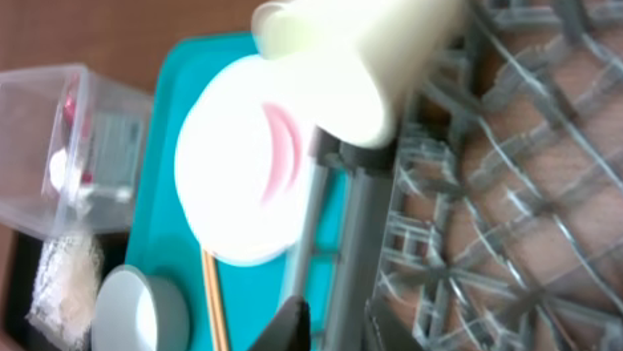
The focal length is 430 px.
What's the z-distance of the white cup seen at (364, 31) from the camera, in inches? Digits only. 6.8
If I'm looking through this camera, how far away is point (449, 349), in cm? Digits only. 27.2
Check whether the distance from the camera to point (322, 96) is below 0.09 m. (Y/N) N.
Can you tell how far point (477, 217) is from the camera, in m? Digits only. 0.271
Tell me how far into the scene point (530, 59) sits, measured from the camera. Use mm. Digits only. 260
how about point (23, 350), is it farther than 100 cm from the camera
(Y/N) N.
